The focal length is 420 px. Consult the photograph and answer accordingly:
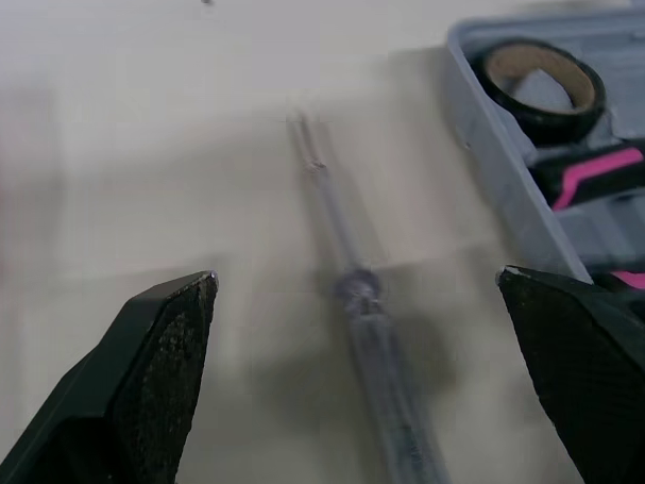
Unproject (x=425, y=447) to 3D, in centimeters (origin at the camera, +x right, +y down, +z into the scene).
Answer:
(2.4, 4.7, 9.6)

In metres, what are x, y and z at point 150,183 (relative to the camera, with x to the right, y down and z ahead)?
(-0.053, -0.018, 0.128)

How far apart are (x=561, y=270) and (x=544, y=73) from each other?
7.9 cm

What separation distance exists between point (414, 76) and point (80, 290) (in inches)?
5.11

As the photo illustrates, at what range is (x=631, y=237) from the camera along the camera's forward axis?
0.415 feet

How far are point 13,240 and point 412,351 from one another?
4.51 inches

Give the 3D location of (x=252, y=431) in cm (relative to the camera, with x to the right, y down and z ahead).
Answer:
(-1.6, 4.4, 9.7)

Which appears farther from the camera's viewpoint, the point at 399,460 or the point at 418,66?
the point at 418,66

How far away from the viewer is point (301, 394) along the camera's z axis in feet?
0.335

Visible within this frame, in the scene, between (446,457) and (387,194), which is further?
(387,194)

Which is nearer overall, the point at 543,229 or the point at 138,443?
the point at 138,443

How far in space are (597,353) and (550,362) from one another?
0.049 feet

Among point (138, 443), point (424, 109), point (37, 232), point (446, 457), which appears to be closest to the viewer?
point (138, 443)

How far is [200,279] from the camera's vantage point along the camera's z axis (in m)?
0.094

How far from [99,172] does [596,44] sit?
0.183 meters

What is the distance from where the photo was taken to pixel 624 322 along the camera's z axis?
0.067m

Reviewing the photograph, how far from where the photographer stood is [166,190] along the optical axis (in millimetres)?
127

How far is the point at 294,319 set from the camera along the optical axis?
0.364 ft

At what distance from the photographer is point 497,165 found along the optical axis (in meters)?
0.126

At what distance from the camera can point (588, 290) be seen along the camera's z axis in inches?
3.00

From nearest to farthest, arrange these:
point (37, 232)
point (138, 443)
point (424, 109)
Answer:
point (138, 443)
point (37, 232)
point (424, 109)

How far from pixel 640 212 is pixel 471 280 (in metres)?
0.063

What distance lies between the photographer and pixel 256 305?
0.112 meters
